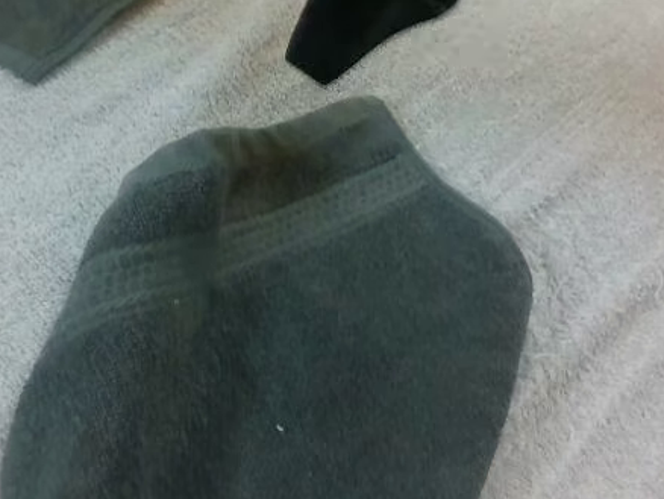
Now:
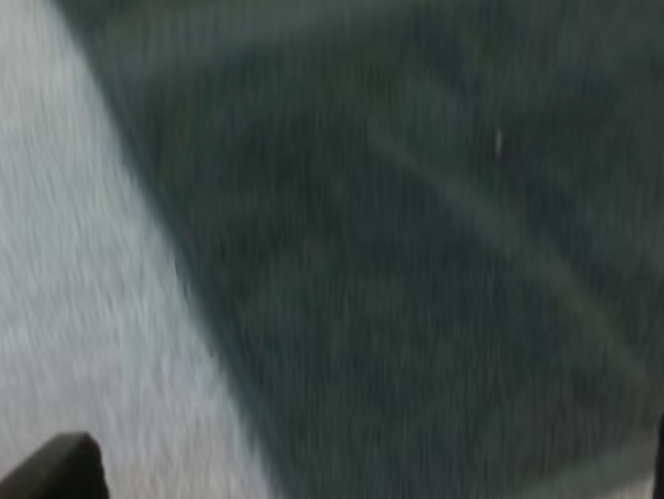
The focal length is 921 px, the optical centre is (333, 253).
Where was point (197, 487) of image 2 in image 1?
out of view
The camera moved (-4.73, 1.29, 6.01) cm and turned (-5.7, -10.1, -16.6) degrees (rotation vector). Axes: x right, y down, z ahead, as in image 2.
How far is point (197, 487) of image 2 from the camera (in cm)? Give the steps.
In image 1: out of view, so can't triangulate
Depth by eye ≈ 28.2 cm
